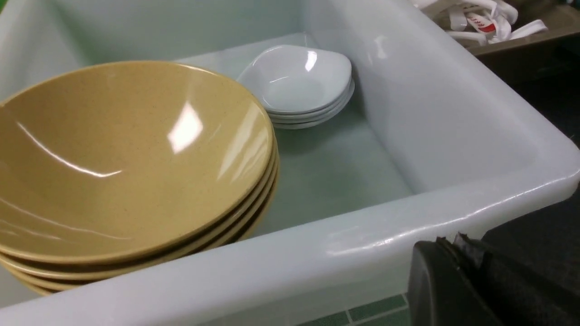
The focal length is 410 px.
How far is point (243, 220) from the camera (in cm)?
27.6
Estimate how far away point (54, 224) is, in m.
0.303
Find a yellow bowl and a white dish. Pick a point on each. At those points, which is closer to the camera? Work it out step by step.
Yellow bowl: pixel (137, 137), depth: about 38.4 cm
White dish: pixel (297, 76), depth: about 51.1 cm
Compare the depths: 38.4 < 51.1
Answer: yellow bowl
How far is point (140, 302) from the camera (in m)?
0.197
